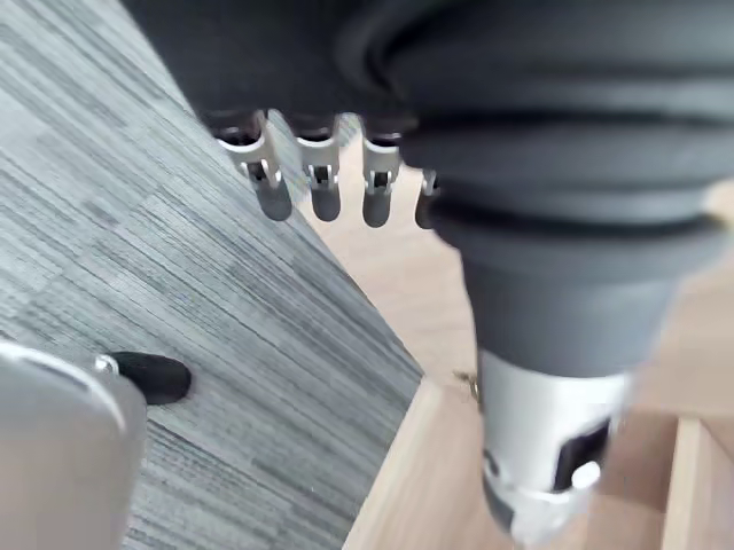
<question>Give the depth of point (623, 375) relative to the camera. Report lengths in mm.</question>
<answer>The camera is 73 mm from point (623, 375).</answer>
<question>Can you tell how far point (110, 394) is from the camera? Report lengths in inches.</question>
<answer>It's about 8.2 in away.</answer>
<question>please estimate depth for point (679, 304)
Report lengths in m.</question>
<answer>Close to 0.265 m.</answer>
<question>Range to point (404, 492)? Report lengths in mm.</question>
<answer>585 mm.</answer>
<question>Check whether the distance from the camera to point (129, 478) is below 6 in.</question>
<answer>no</answer>
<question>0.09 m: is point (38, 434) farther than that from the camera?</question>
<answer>yes</answer>
